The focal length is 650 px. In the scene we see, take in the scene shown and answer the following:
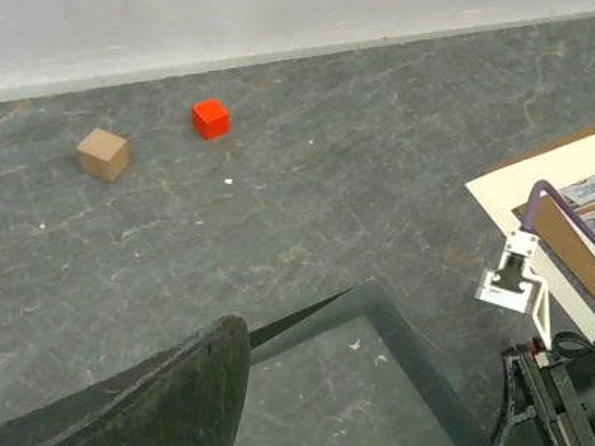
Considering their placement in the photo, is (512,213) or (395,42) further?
(395,42)

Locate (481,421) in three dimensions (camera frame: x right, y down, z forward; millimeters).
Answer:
(150, 163, 512)

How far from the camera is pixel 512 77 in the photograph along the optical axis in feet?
2.587

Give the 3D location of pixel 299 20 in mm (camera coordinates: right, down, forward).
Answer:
(5, -228, 758)

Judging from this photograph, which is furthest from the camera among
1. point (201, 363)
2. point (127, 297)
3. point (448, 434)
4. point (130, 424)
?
point (127, 297)

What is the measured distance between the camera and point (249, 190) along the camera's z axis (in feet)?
2.091

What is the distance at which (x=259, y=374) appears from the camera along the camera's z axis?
1.729 ft

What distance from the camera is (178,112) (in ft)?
2.262

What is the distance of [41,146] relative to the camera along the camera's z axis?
645 millimetres

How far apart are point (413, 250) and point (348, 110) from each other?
0.621ft

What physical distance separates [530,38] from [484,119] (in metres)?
0.196

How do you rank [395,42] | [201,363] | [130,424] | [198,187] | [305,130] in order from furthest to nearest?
1. [395,42]
2. [305,130]
3. [198,187]
4. [201,363]
5. [130,424]

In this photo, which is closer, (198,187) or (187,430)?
(187,430)

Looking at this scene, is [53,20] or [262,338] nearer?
[262,338]

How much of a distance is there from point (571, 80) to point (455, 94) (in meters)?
0.176

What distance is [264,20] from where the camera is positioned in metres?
0.743

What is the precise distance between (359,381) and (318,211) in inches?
6.90

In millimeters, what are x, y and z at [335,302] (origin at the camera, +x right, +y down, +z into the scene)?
(34, 69, 569)

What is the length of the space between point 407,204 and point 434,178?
50 millimetres

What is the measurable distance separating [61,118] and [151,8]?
137mm

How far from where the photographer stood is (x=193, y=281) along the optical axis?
573mm

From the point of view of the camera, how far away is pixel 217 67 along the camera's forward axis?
735 millimetres

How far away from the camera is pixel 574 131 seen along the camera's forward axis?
0.739 metres
